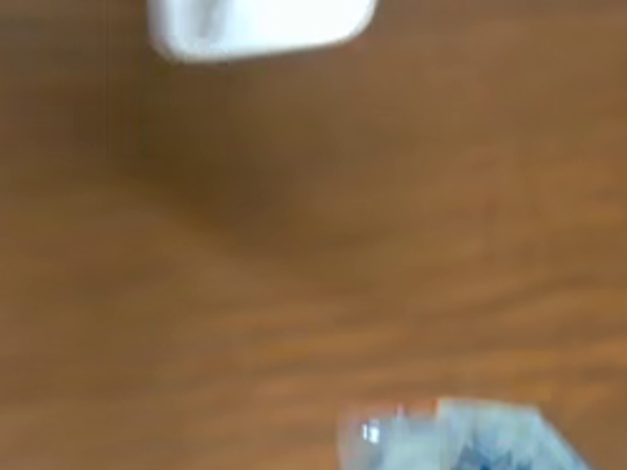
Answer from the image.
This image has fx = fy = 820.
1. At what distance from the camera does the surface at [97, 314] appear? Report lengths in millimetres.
332
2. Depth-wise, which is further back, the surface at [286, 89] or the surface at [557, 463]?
surface at [286, 89]
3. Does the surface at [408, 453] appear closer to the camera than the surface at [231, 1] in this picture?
yes
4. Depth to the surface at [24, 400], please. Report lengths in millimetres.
319
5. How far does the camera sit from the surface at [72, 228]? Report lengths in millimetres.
340
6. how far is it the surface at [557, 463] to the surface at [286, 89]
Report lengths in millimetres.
300
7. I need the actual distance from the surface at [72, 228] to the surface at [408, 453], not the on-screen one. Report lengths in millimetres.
274
